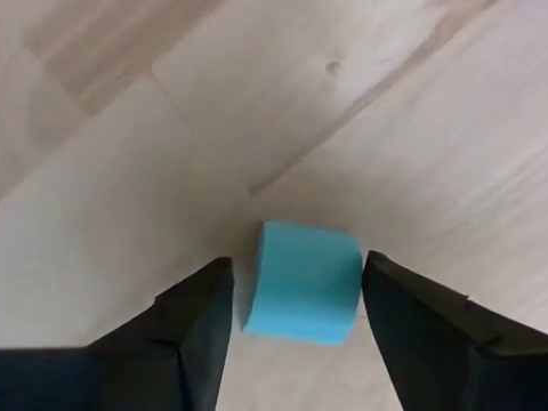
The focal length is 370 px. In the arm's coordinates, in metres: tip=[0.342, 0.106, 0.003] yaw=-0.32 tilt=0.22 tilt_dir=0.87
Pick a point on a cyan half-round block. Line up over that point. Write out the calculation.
Cyan half-round block: pixel (308, 256)
Spot straight below the gripper: (300, 271)
Gap right in the image ~ 0.000 m
Gap up in the image ~ 0.006 m
Image right, in the arm's axes = (cos(yaw), sin(yaw)) = (cos(-0.32), sin(-0.32)) = (0.949, -0.315)
Image up, in the arm's axes = (-sin(yaw), cos(yaw)) = (0.315, 0.949)
Move = gap right * image right + gap up * image up = 0.000 * (0.949, -0.315) + 0.006 * (0.315, 0.949) = (0.002, 0.006) m
New position = tip + move = (0.342, 0.106) + (0.002, 0.006) = (0.344, 0.112) m
Length of the move = sqrt(0.002**2 + 0.006**2) = 0.006 m
Lined up already (within 0.02 m)? 0.006 < 0.02, so yes
